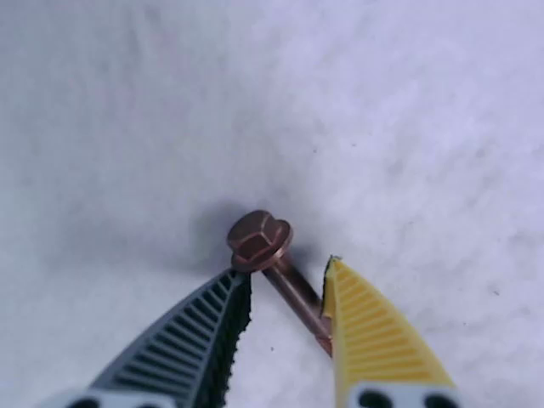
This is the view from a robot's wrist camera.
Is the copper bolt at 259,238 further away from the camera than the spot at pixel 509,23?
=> No.
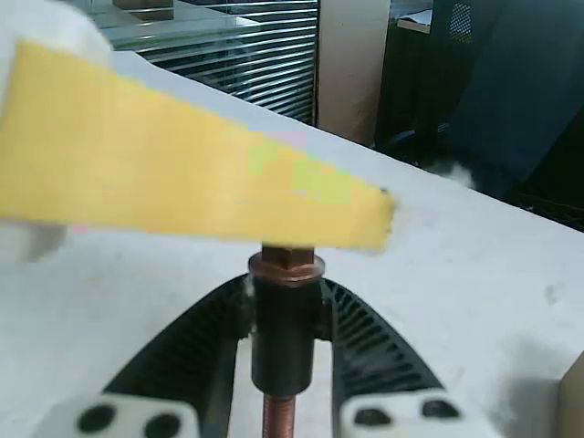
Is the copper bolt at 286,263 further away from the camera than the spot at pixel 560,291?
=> No.
